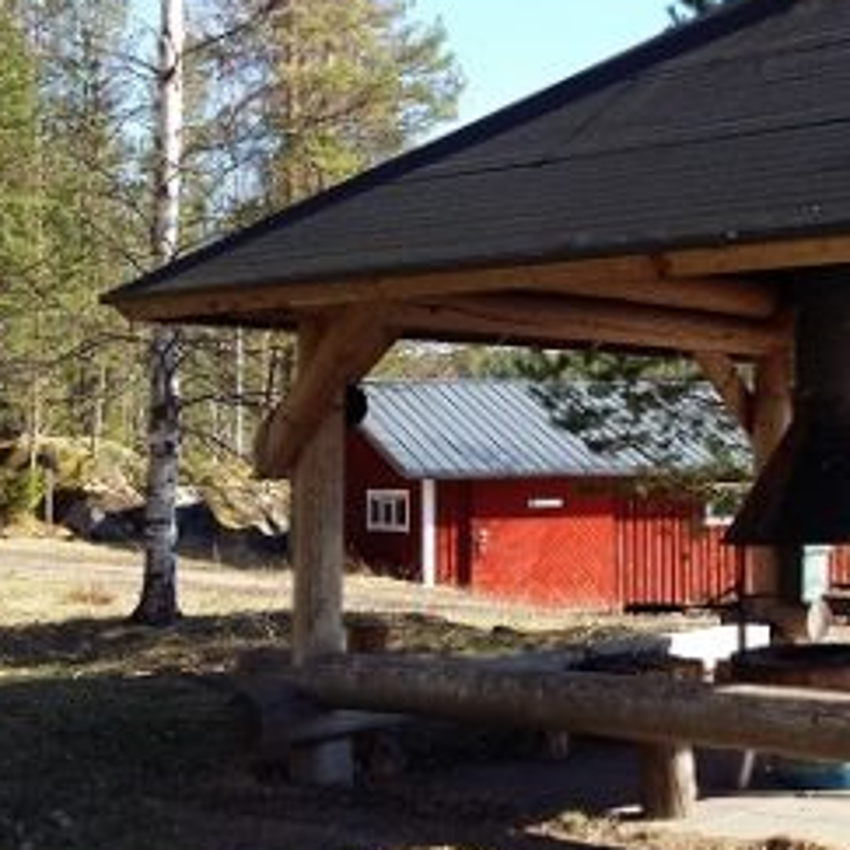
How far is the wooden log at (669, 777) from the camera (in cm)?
792.2
